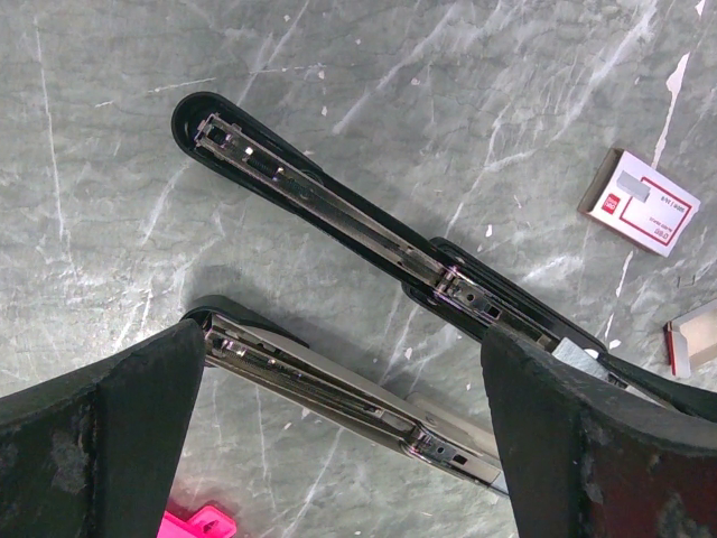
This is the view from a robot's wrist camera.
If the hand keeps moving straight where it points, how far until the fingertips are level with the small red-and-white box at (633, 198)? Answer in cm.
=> That'd be 12.5 centimetres.
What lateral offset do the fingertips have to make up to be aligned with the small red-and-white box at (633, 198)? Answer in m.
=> 0.159 metres to the right or so.
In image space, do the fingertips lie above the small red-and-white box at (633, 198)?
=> No.
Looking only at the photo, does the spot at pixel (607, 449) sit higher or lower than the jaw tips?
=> In the photo, the spot at pixel (607, 449) appears lower than the jaw tips.
